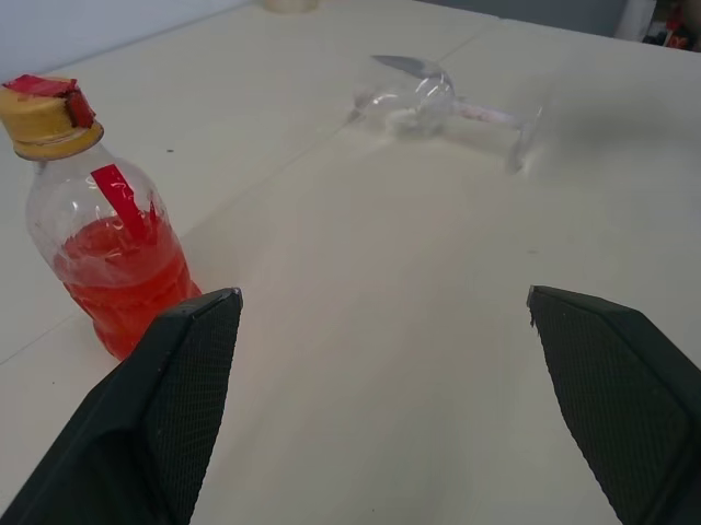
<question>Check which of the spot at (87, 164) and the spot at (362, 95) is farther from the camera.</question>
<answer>The spot at (362, 95).</answer>
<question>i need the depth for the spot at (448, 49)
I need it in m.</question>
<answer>Roughly 0.559 m.</answer>
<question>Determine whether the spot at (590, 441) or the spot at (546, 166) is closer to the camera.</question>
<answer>The spot at (590, 441).</answer>
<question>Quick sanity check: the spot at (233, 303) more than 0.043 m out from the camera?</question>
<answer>Yes.</answer>
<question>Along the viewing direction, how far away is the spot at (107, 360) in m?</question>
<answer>Roughly 0.246 m.</answer>
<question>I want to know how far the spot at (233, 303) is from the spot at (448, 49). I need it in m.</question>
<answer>Roughly 0.567 m.</answer>
